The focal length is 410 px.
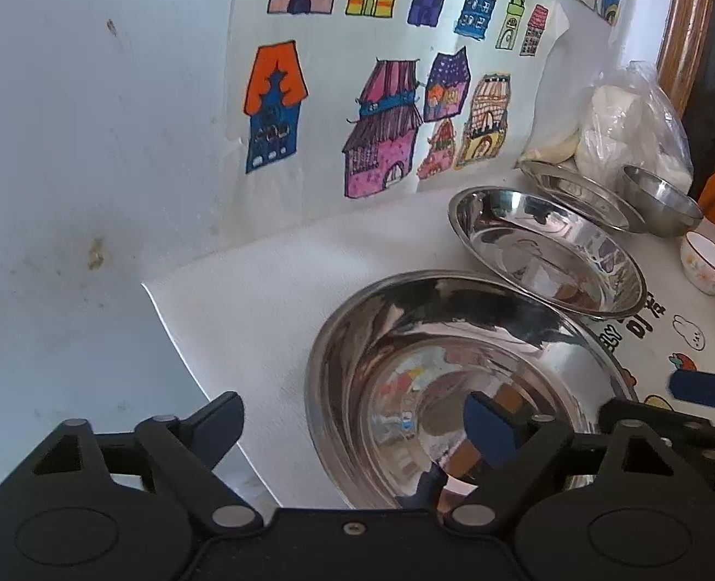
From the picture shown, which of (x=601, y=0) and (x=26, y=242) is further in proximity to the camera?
(x=601, y=0)

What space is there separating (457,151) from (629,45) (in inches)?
20.95

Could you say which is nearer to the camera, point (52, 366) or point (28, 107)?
point (28, 107)

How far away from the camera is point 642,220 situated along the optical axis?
0.376 meters

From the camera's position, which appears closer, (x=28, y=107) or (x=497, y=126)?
(x=28, y=107)

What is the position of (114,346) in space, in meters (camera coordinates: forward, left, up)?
(0.238, 0.163, -0.037)

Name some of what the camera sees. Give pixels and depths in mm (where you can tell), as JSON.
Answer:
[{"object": "flat steel plate", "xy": [569, 191], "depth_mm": 424}, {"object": "small steel bowl", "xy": [662, 199]}, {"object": "large steel bowl", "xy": [438, 361], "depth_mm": 201}]

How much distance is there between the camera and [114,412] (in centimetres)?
26.6

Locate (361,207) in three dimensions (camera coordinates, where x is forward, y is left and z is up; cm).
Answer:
(32.0, -0.3, 6.5)

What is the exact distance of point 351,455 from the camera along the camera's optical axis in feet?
0.467

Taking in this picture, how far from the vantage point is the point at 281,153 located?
249 millimetres

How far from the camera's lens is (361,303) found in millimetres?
197

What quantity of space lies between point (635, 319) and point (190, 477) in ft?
1.071

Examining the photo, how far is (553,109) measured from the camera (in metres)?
0.461

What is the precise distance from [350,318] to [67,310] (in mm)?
171

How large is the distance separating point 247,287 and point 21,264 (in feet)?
0.446

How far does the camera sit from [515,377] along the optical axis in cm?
19.9

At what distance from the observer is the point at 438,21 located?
257 mm
